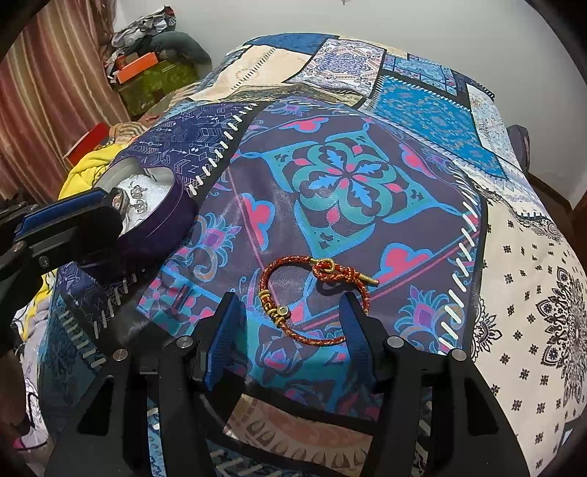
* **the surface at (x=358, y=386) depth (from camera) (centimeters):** 9
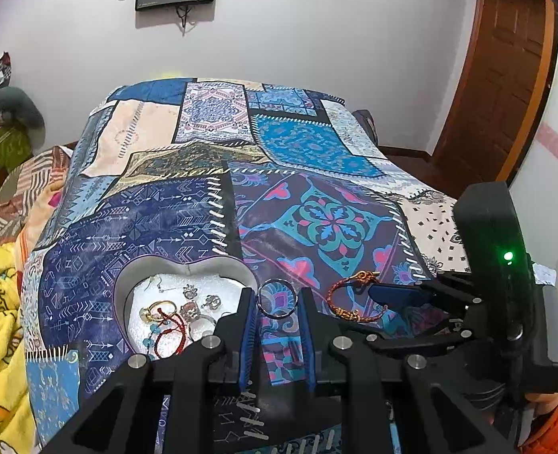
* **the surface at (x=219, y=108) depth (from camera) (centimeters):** 56
